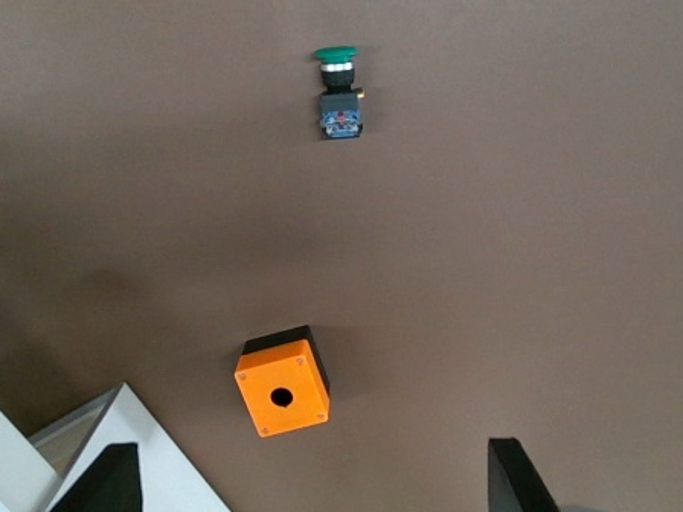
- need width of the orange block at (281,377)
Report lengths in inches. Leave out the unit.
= 3
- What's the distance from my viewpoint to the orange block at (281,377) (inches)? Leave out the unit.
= 22
